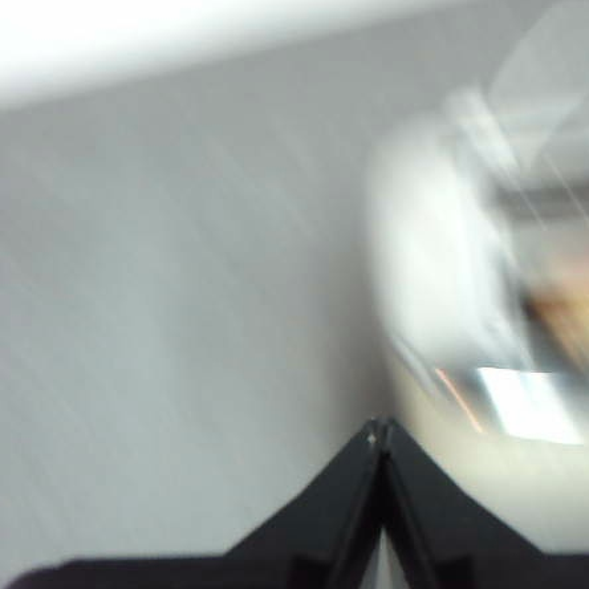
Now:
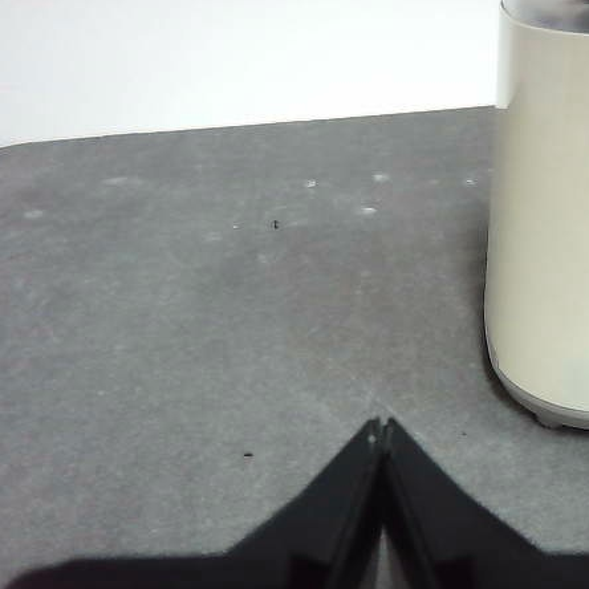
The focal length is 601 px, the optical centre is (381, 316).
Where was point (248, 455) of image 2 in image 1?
hidden
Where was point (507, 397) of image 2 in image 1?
hidden
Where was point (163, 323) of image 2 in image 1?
[182, 431]
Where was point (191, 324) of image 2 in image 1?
[204, 431]
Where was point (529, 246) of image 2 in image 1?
hidden
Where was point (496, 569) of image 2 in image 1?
on the gripper
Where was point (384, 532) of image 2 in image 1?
on the gripper
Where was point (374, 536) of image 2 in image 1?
on the gripper
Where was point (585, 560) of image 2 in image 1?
on the gripper
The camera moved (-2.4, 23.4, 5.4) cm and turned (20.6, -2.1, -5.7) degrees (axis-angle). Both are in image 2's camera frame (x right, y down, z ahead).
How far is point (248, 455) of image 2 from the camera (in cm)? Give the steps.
In image 1: hidden, so can't triangulate
Estimated depth: about 27.5 cm
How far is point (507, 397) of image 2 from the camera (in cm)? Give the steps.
In image 1: hidden, so can't triangulate
Estimated depth: about 29.7 cm
